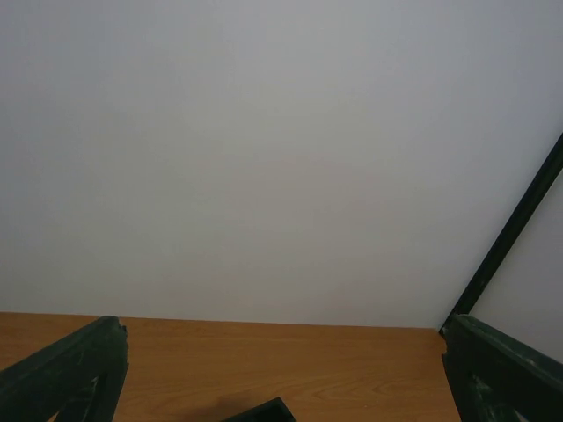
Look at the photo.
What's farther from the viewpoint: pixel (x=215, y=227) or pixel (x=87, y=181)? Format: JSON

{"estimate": "pixel (x=215, y=227)"}

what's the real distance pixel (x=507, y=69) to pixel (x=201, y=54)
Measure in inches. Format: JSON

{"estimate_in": 23.8}

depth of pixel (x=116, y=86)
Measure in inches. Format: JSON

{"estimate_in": 19.9}

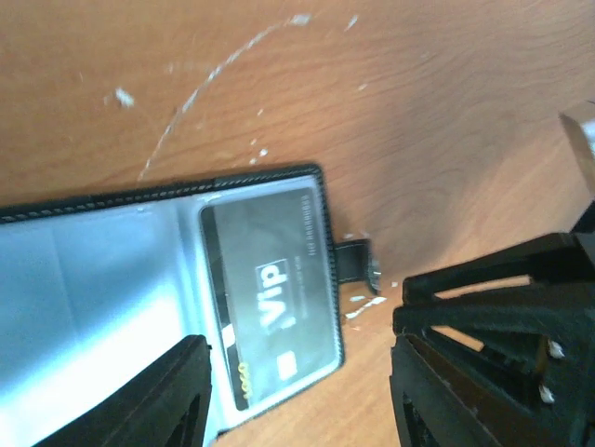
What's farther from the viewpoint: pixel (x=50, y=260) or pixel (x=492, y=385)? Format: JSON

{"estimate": "pixel (x=492, y=385)"}

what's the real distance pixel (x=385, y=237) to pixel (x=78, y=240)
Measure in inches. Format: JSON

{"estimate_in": 6.1}

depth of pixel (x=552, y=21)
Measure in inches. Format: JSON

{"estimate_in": 13.6}

